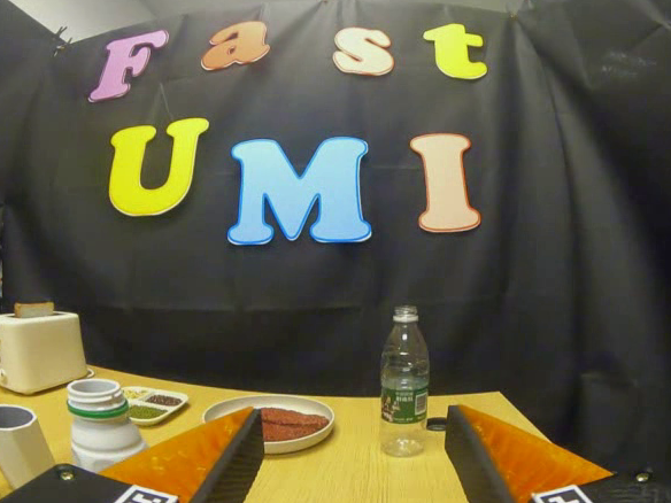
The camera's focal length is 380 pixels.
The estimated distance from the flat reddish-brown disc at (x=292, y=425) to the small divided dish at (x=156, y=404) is 24.0 centimetres.
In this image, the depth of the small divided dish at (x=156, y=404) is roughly 53.1 centimetres.
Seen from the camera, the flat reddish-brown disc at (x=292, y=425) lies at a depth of 49.3 centimetres.
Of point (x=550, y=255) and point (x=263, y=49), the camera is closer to point (x=550, y=255).
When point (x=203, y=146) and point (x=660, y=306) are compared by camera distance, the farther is point (x=203, y=146).
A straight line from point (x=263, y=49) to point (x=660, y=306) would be 130.2 centimetres long.
